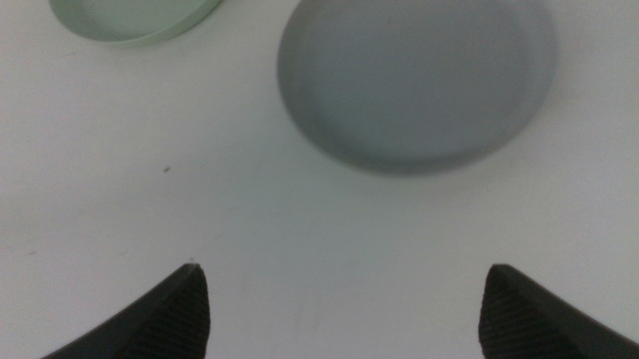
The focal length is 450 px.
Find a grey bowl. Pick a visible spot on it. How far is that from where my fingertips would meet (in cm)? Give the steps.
Where the fingertips would meet: pixel (340, 303), depth ≈ 11.9 cm
Grey bowl: pixel (416, 81), depth ≈ 31.4 cm
Ahead = object depth - fingertip depth = 31.4 - 11.9 = 19.5 cm
Right of the fingertips ≈ 6.5 cm
Down from the fingertips ≈ -10.2 cm
Distance = √(ahead² + right² + down²) = √(19.5² + 6.5² + (-10.2)²) = 22.9 cm
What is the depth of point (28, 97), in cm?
39.5
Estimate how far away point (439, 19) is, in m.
0.327
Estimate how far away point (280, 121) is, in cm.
33.0
